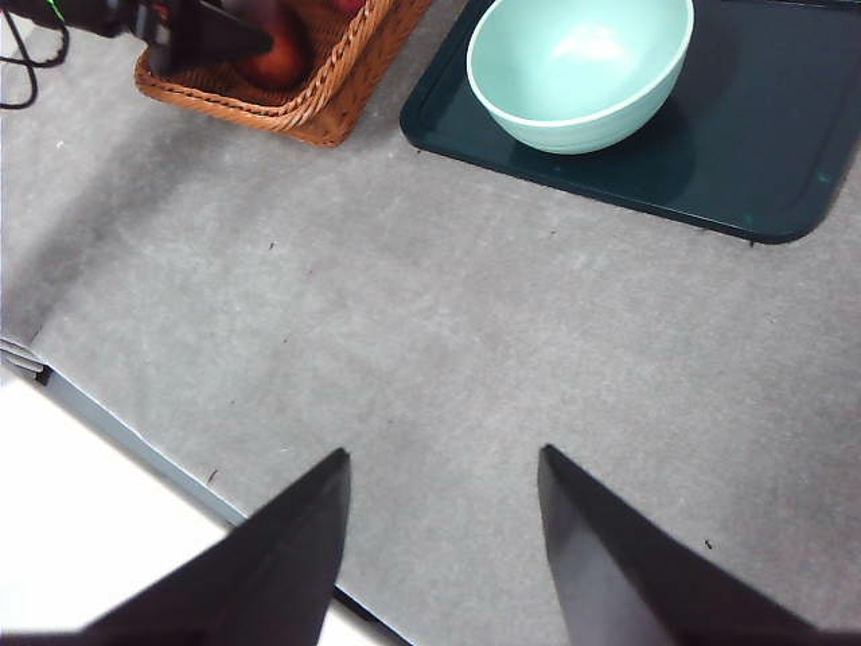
With x growing to the right, is centre_x minus the dark tray near x=767, y=150's x less than zero?
yes
As a diptych made by cutting this image in two, which panel omits the empty teal bowl near x=579, y=69, right or left?
left
